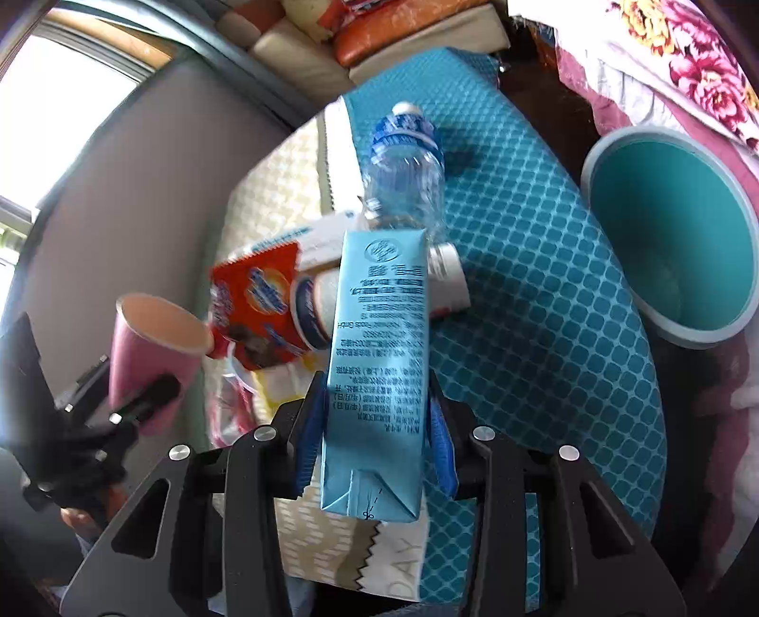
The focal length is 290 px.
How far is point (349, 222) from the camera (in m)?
0.257
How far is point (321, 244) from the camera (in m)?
0.244
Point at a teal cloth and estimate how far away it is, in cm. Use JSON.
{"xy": [549, 356], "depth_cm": 15.5}
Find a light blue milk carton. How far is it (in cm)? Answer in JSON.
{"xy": [373, 455], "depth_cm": 9.9}
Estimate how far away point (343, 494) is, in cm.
9.5
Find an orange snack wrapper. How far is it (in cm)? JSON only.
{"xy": [251, 315], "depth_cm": 19.0}
